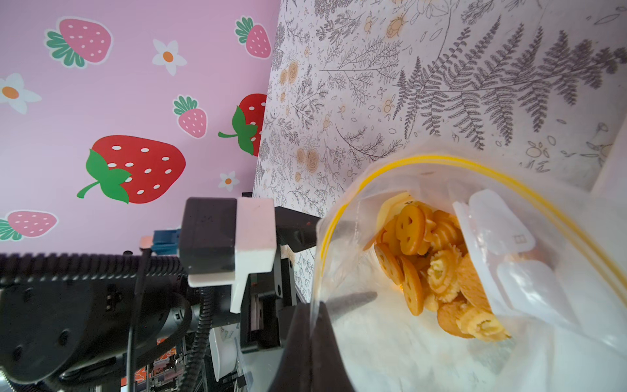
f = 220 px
Q1. Work out how far the spot at column 284, row 31 is from the bag at column 389, row 350.
A1. From the spot at column 284, row 31 to the bag at column 389, row 350 it is 55.7 cm.

Q2. Estimate the camera's range to the bag at column 389, row 350.
A2. The bag at column 389, row 350 sits 26.8 cm from the camera.

Q3. Depth to the spot at column 488, row 364, please.
A3. The range from the camera to the spot at column 488, row 364 is 18.6 cm.

Q4. What's the depth to the spot at column 466, row 146?
A4. In this image, the depth of the spot at column 466, row 146 is roughly 19.6 cm.

